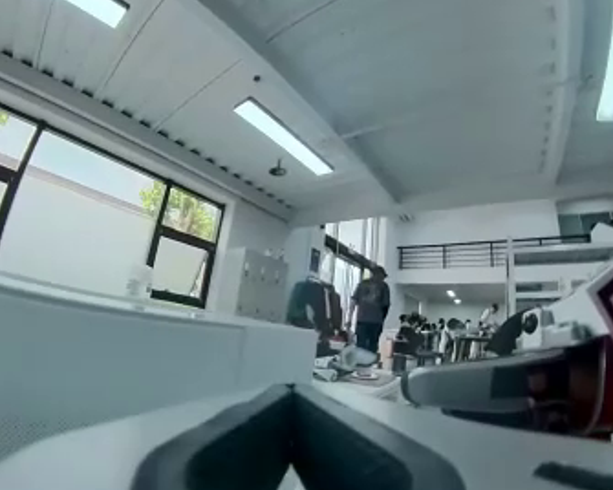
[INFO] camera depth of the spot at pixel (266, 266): 3.6 m
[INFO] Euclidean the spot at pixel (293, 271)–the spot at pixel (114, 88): 3.7 m
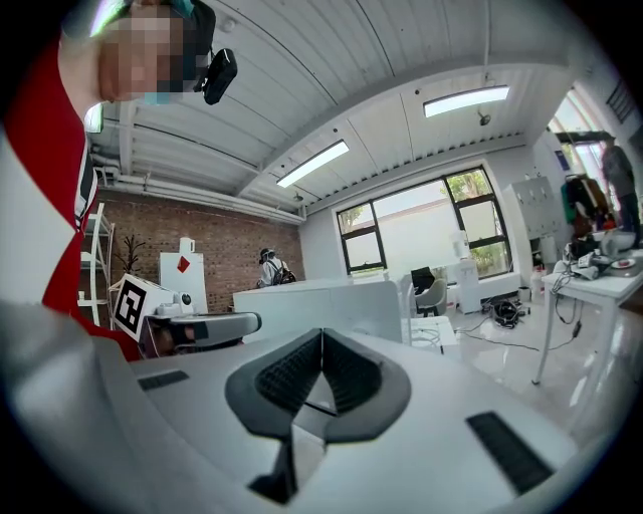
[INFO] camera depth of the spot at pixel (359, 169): 2.6 m
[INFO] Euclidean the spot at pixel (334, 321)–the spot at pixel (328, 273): 3.4 m
